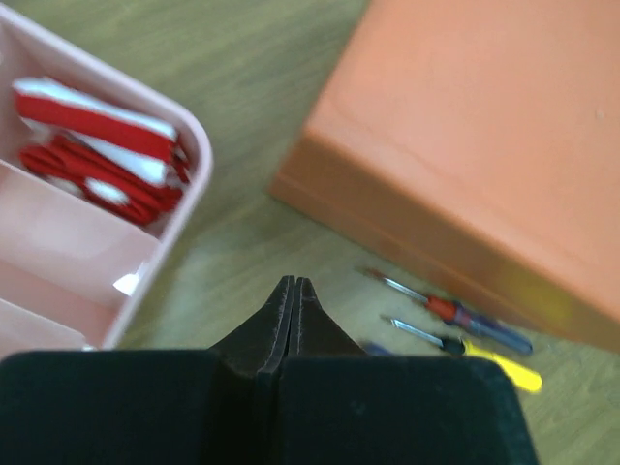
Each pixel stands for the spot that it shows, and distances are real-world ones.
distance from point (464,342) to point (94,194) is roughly 280 millimeters
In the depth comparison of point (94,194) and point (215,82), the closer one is point (94,194).
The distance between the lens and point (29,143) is 234 millimeters.
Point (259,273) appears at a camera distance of 277 millimeters.
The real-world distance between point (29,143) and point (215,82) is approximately 125 millimeters.
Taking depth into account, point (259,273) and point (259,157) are 85 millimeters apart.
